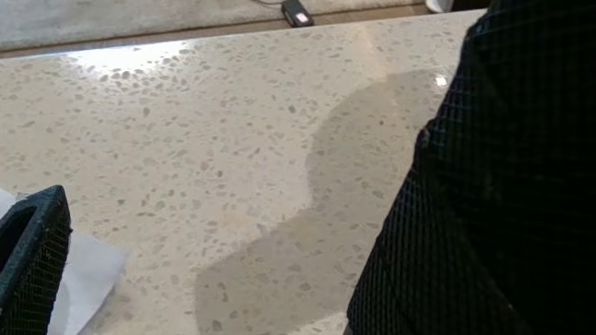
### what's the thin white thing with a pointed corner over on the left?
it looks like a sheet of paper or a napkin.

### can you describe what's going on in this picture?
it's a close view of a pale speckled stone counter, with a big black ridged shape filling the right side and a black ridged piece at the left edge. a white sheet lies on the left, and a small dark device sits near the far edge. there's a soft shadow across the middle and a bright reflection toward the top left.

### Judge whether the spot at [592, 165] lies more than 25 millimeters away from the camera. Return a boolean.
true

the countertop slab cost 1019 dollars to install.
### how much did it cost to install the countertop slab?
it cost 1019 dollars.

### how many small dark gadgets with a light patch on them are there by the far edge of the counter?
just one

